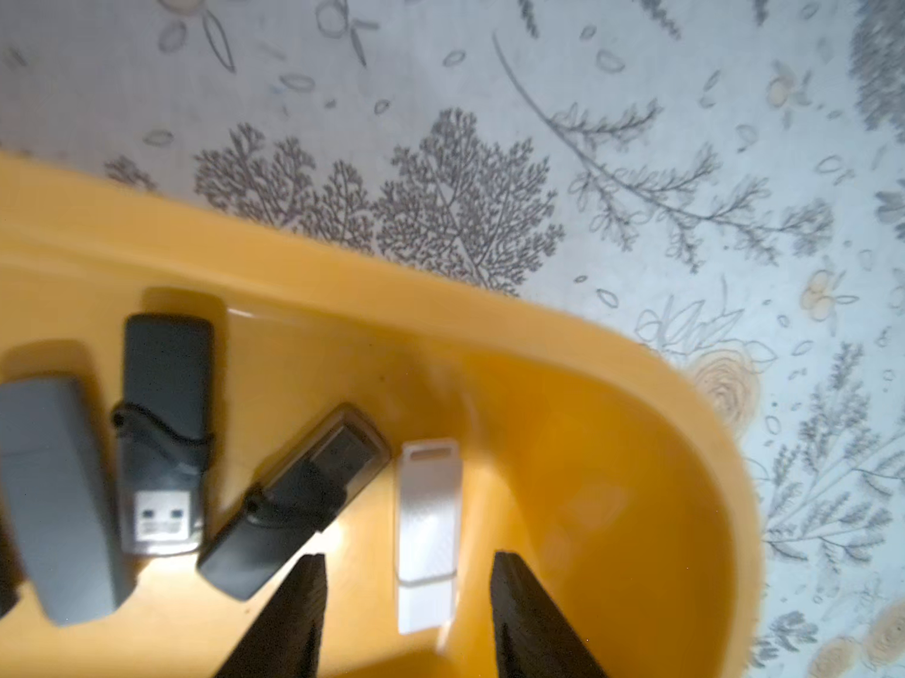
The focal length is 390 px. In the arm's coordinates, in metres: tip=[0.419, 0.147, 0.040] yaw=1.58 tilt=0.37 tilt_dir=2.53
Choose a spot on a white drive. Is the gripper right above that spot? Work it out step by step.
White drive: at (426, 529)
Where the gripper would land: (399, 537)
Error right in the picture ≈ 0.007 m
Error up in the picture ≈ 0.002 m
Picture right, in the arm's axes = (cos(yaw), sin(yaw)) = (cos(1.58), sin(1.58)) = (-0.009, 1.000)
Picture up, in the arm's axes = (-sin(yaw), cos(yaw)) = (-1.000, -0.009)
Move = error right × picture right + error up × picture up = 0.007 × (-0.009, 1.000) + 0.002 × (-1.000, -0.009) = (-0.002, 0.007) m
Target = tip + move = (0.419, 0.147) + (-0.002, 0.007) = (0.417, 0.154) m
Distance to move = √((-0.002)² + 0.007²) = 0.007 m
Lined up (within 0.02 m)? 0.007 < 0.02, so yes
